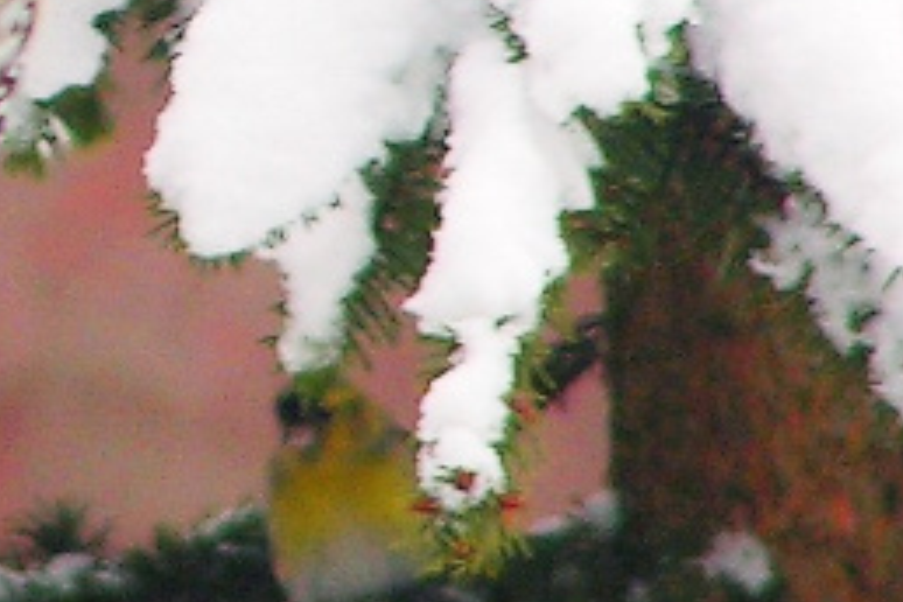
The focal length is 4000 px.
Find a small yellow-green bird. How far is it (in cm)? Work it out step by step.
Position in the image: (344, 502)
Endpoints: (330, 386), (355, 596)
Size in pixels = √((355 - 330)² + (596 - 386)²) = 211 px
Actual size ≈ 6.3 cm
Depth = focal length × actual size / size in pixels = 4000 × 6.3 / 211 = 119.4 cm
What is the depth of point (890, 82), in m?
0.837
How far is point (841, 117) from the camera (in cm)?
84.1
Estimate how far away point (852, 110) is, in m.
0.840
